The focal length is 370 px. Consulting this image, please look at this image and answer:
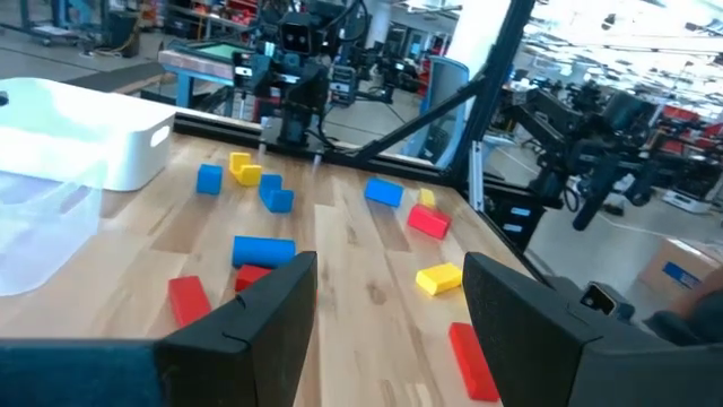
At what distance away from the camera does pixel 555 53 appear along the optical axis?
12.031ft

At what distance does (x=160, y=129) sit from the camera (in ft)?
1.579

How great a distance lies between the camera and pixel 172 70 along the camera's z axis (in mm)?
1626

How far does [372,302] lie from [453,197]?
0.437 metres

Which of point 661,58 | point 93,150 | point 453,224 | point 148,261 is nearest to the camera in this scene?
point 148,261

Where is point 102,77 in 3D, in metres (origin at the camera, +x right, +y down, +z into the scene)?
(-2.392, -1.182, 3.305)

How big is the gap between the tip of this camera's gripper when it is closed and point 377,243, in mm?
394

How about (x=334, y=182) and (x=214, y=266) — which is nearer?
(x=214, y=266)

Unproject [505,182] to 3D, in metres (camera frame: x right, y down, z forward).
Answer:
(0.339, -0.058, 0.876)

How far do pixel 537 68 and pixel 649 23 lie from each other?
1004mm

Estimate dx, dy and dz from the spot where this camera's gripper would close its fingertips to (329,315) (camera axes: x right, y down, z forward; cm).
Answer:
(-4.3, 8.4, 23.8)

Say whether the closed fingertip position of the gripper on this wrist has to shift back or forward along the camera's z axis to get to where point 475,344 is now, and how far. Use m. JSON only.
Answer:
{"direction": "forward", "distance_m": 0.233}

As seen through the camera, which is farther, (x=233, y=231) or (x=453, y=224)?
(x=453, y=224)

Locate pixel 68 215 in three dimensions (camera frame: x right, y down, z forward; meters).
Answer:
(-0.249, 0.007, 0.304)

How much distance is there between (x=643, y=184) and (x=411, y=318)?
771mm

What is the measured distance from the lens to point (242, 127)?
76.4cm

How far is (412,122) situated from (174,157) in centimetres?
44.3

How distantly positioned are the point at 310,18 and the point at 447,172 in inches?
16.94

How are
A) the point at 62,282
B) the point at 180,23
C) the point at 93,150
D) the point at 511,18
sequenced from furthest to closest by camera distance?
the point at 180,23, the point at 511,18, the point at 93,150, the point at 62,282

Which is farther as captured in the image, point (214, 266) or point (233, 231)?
point (233, 231)

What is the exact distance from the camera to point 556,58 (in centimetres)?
367.2

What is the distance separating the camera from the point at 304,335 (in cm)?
8.9

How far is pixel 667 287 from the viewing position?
2671mm

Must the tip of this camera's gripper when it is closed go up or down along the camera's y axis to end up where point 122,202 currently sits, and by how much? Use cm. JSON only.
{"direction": "up", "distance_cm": 2.4}

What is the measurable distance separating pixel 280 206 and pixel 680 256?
3272mm

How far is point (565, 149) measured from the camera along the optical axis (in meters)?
0.842

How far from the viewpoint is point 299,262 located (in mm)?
95
